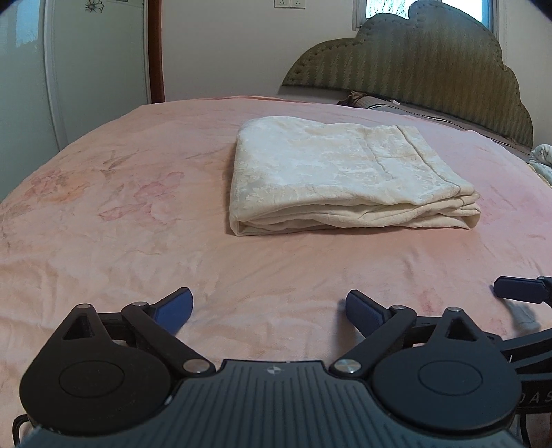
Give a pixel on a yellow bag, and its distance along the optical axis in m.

I don't see a yellow bag.

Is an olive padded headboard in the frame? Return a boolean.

True

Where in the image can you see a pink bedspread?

(137, 241)

